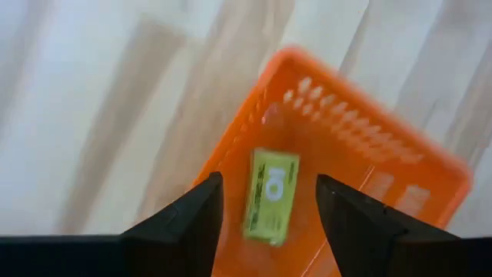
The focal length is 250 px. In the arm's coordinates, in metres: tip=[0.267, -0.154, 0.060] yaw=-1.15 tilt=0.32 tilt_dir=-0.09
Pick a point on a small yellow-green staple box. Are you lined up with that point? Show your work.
Small yellow-green staple box: at (274, 165)
Where the gripper would land: (250, 163)
Offset right in the image ≈ 0.008 m
Offset up in the image ≈ 0.004 m
Image right, in the arm's axes = (cos(yaw), sin(yaw)) = (cos(-1.15), sin(-1.15)) = (0.408, -0.913)
Image up, in the arm's axes = (-sin(yaw), cos(yaw)) = (0.913, 0.408)
Move = offset right × image right + offset up × image up = 0.008 × (0.408, -0.913) + 0.004 × (0.913, 0.408) = (0.007, -0.006) m
Goal = tip + move = (0.267, -0.154) + (0.007, -0.006) = (0.274, -0.160) m
Distance to move = √(0.007² + (-0.006)²) = 0.009 m
Lined up (within 0.02 m)? 0.009 < 0.02, so yes
